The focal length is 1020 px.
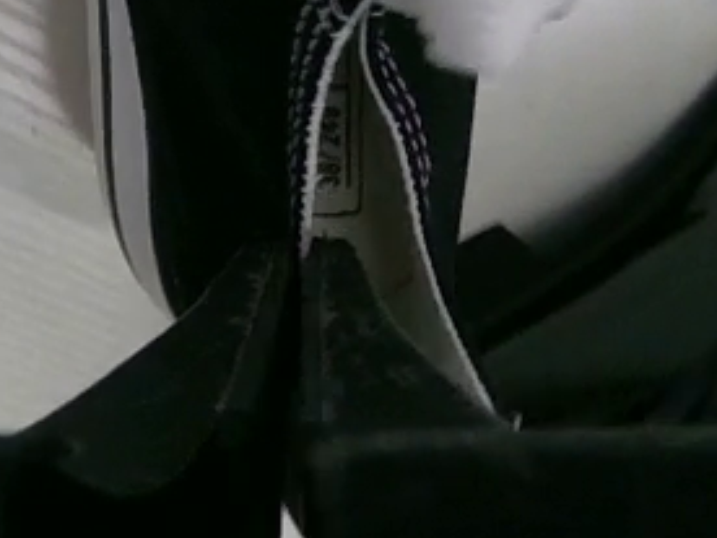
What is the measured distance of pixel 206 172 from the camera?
6.59 inches

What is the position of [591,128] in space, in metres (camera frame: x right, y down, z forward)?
(0.060, -0.037, 0.263)

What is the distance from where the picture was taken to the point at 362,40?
0.146 m

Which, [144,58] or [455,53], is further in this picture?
[144,58]

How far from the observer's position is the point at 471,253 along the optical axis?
265 mm

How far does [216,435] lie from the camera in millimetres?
78

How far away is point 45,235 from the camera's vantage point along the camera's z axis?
0.213 meters

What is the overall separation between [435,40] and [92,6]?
70 mm

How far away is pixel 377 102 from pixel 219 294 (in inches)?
1.93

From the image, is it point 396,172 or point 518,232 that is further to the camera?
point 518,232

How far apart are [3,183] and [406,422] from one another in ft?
0.471

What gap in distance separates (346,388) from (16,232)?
140 millimetres

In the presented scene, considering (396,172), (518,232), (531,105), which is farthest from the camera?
(518,232)

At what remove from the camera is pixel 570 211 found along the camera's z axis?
27.7 cm

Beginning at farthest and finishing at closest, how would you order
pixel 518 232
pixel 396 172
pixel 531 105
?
pixel 518 232, pixel 531 105, pixel 396 172

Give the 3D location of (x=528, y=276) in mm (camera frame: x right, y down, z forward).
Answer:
(43, 1, 259)

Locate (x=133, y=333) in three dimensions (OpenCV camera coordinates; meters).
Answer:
(-0.052, 0.015, 0.238)

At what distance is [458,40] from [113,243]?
11.1 cm

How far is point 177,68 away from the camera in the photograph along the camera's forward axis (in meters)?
0.159

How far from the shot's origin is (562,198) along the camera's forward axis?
0.896ft

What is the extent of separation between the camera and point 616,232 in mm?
262

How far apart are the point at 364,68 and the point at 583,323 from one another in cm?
11.0
